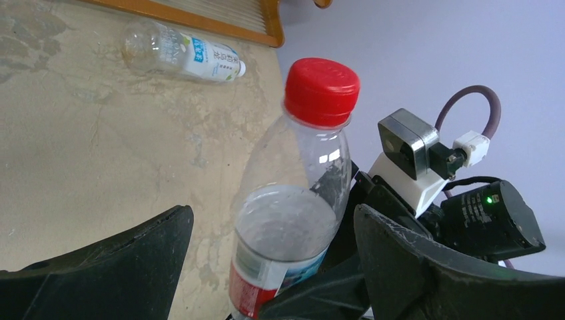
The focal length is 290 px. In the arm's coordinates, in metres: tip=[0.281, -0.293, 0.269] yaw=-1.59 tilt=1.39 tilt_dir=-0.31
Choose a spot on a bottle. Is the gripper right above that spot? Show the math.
Bottle: at (289, 203)
Going straight down, the gripper lands at: (265, 210)
Offset right in the picture ≈ 0.005 m
Offset up in the picture ≈ 0.003 m
Picture right, in the arm's axes = (cos(yaw), sin(yaw)) = (cos(-1.59), sin(-1.59)) = (-0.019, -1.000)
Picture up, in the arm's axes = (-sin(yaw), cos(yaw)) = (1.000, -0.019)
Move = offset right * picture right + offset up * picture up = 0.005 * (-0.019, -1.000) + 0.003 * (1.000, -0.019) = (0.003, -0.005) m
Target = tip + move = (0.281, -0.293) + (0.003, -0.005) = (0.284, -0.298) m
Length of the move = sqrt(0.003^2 + (-0.005)^2) = 0.006 m
Lined up (within 0.02 m)? 0.006 < 0.02, so yes
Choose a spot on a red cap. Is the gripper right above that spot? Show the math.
Red cap: at (322, 83)
Going straight down, the gripper lands at: (265, 210)
Offset right in the picture ≈ -0.031 m (measured in the arm's xy plane; from this camera angle, the point appears right of the landing spot)
Offset up in the picture ≈ 0.040 m
Picture right, in the arm's axes = (cos(yaw), sin(yaw)) = (cos(-1.59), sin(-1.59)) = (-0.019, -1.000)
Picture up, in the arm's axes = (-sin(yaw), cos(yaw)) = (1.000, -0.019)
Move = offset right * picture right + offset up * picture up = -0.031 * (-0.019, -1.000) + 0.040 * (1.000, -0.019) = (0.041, 0.030) m
Target = tip + move = (0.281, -0.293) + (0.041, 0.030) = (0.322, -0.263) m
Length of the move = sqrt(0.041^2 + 0.030^2) = 0.051 m
Lined up (within 0.02 m)? 0.051 >= 0.02, so no
